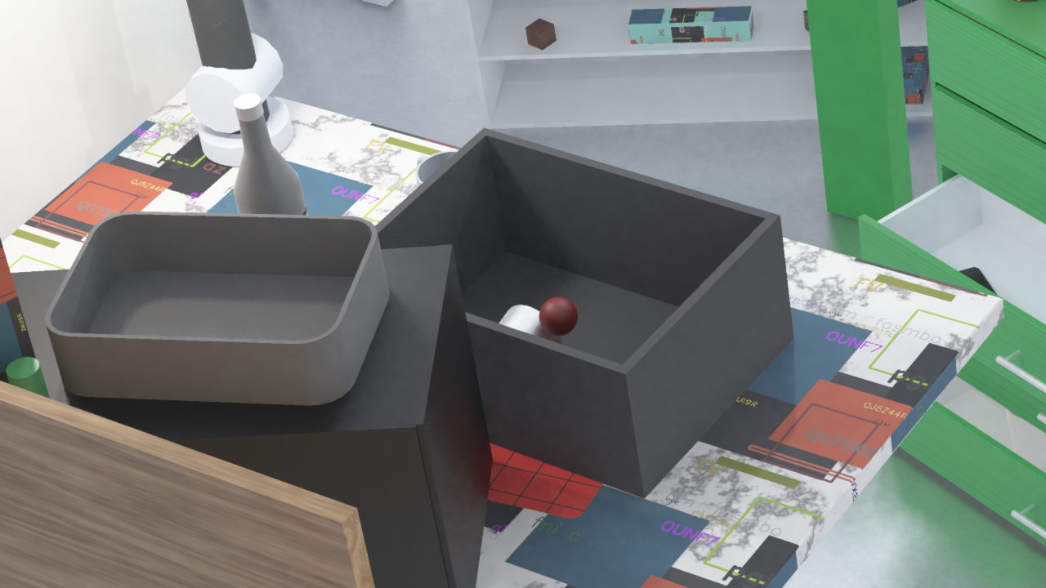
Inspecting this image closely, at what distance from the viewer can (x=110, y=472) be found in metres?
2.723

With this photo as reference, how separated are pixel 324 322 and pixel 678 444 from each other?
435 mm

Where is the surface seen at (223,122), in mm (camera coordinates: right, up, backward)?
(-369, 212, -3966)

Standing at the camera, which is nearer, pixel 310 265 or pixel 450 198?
pixel 310 265

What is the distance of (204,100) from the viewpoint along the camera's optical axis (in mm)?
3955

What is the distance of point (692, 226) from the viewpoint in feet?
11.649

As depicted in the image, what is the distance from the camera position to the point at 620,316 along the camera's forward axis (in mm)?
3644

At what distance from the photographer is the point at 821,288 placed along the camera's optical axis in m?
3.640

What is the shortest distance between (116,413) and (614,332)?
68.7 centimetres

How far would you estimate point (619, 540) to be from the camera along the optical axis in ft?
10.990

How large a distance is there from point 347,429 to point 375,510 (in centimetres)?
10.3

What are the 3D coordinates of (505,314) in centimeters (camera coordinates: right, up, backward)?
(-2.0, -2.3, -357.3)

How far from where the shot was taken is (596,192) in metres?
3.614

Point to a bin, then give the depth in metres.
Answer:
[219, 307], 3.270 metres

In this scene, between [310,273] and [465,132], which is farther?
[465,132]

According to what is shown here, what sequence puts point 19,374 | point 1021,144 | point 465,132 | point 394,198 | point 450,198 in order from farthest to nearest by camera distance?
point 465,132 → point 1021,144 → point 394,198 → point 450,198 → point 19,374

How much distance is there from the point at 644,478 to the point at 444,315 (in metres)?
0.309

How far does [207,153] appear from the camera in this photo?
4010 millimetres
